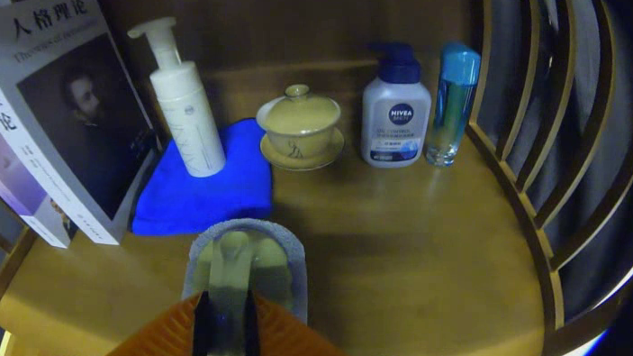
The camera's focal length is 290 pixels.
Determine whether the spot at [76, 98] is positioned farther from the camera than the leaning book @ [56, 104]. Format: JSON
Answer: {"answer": true}
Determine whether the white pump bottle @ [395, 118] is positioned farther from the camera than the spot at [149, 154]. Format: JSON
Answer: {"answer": false}
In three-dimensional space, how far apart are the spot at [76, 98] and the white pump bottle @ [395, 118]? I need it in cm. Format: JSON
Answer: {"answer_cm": 29.1}
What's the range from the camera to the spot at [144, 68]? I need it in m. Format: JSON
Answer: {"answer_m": 0.290}
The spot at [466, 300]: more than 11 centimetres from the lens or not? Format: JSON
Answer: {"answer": true}
